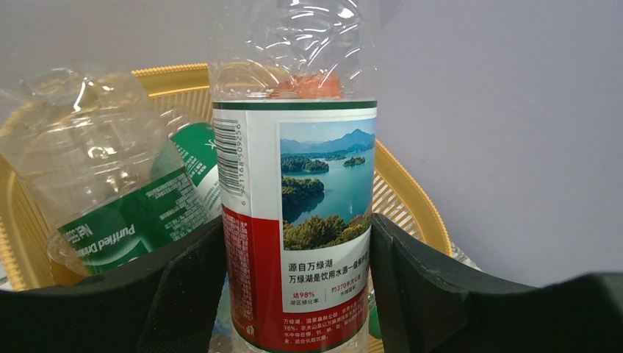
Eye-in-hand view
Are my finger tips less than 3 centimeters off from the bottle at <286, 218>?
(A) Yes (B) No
B
